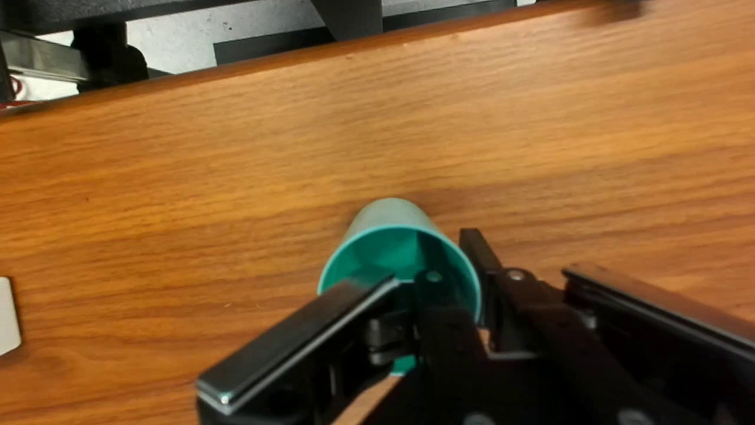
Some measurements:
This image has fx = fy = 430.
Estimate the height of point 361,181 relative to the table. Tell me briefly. Its height is 0.0 cm.
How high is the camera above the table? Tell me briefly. The camera is at 18.9 cm.
